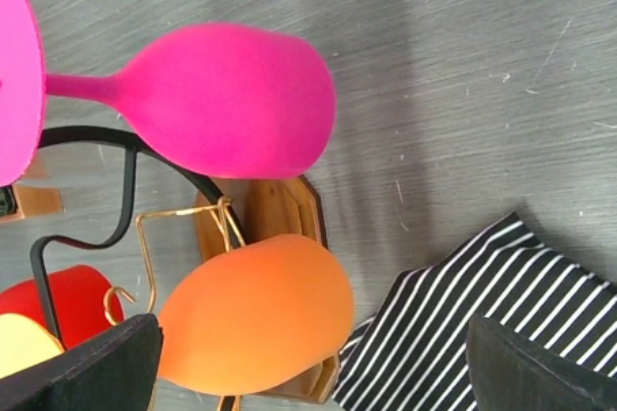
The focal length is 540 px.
**Question:** Would you need to subtract from the black-and-white striped cloth at <402, 385>'s x-coordinate to reach the centre's x?
**Answer:** yes

**Question:** Suppose the arm on whichever side of the frame is closer handles the black-and-white striped cloth at <402, 385>. Is that the right-side arm?
**Answer:** yes

